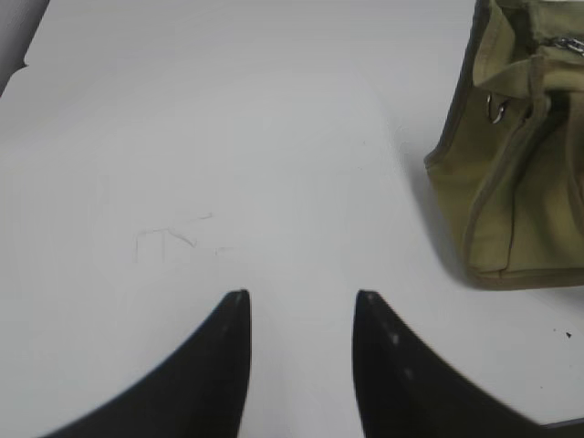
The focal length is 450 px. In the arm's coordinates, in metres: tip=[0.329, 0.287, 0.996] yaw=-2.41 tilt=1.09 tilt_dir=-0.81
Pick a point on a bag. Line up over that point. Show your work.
Bag: at (511, 163)
Where the gripper would land: below the image
Offset right in the image ≈ 0.148 m
Offset up in the image ≈ 0.187 m
Image right, in the arm's axes = (cos(yaw), sin(yaw)) = (cos(-2.41), sin(-2.41)) = (-0.744, -0.668)
Image up, in the arm's axes = (-sin(yaw), cos(yaw)) = (0.668, -0.744)
Move = offset right · image right + offset up · image up = 0.148 · (-0.744, -0.668) + 0.187 · (0.668, -0.744) = (0.015, -0.238) m
New position = tip + move = (0.329, 0.287) + (0.015, -0.238) = (0.344, 0.049) m
Length of the move = √(0.015² + (-0.238)²) = 0.238 m
Lined up already (within 0.02 m)? 0.238 ≥ 0.02, so no
